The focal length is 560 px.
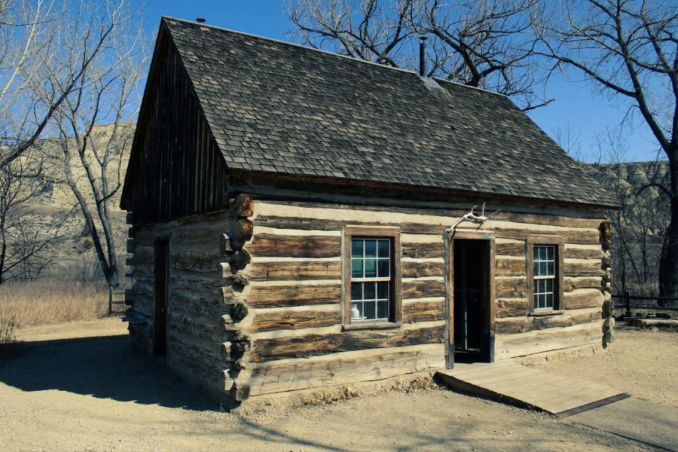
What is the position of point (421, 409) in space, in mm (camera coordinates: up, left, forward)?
(-2587, -1165, 7883)

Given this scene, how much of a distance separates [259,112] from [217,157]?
4.64 ft

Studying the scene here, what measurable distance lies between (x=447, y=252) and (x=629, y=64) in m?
15.1

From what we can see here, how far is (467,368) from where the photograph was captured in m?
9.61

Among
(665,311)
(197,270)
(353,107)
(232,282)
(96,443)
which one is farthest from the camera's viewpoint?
(665,311)

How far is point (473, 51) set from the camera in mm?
24453

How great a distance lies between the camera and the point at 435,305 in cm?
946

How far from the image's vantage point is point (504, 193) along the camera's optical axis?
10148 millimetres

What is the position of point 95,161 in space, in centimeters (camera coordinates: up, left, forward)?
(864, 3264, 7462)

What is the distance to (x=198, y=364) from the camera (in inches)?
345

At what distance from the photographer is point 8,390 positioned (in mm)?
8938

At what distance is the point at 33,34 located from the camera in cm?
1424

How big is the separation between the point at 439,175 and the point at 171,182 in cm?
482

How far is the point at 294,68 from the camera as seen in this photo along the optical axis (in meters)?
11.1

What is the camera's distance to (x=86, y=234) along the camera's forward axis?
42.8 metres

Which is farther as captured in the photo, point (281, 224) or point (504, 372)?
point (504, 372)

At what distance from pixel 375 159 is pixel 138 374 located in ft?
18.8

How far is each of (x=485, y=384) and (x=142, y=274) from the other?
7498 millimetres

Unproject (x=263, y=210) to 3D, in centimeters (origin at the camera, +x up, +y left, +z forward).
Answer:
(22, 106, 781)

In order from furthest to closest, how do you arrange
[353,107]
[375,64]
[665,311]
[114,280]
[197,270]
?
[114,280], [665,311], [375,64], [353,107], [197,270]

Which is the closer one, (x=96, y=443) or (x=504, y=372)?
(x=96, y=443)

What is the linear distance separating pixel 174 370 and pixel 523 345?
650 centimetres

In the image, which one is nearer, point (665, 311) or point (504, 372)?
point (504, 372)
